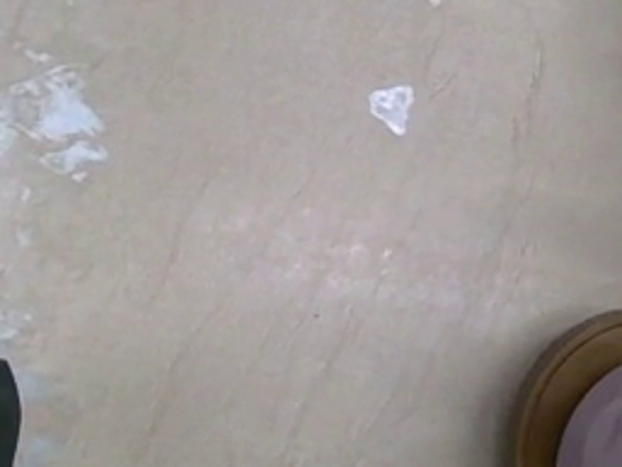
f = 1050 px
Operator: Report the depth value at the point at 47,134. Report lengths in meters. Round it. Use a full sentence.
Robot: From where the picture was taken, the point at 47,134 is about 0.34 meters away.
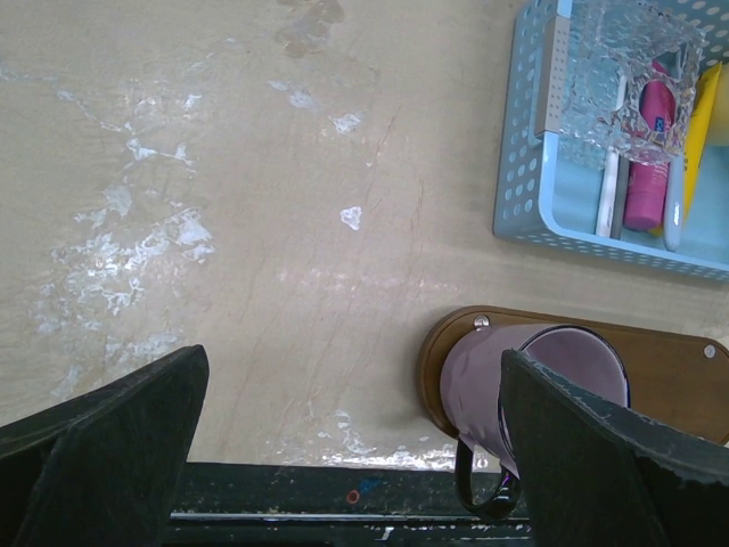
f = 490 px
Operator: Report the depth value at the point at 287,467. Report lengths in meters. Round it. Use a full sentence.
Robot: From where the picture was taken, the point at 287,467 is about 0.34 meters away.
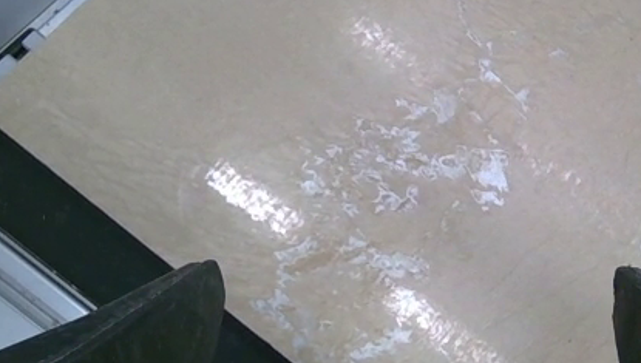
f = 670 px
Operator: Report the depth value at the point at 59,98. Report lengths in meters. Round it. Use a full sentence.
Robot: From where the picture was taken, the point at 59,98 is about 0.38 meters away.
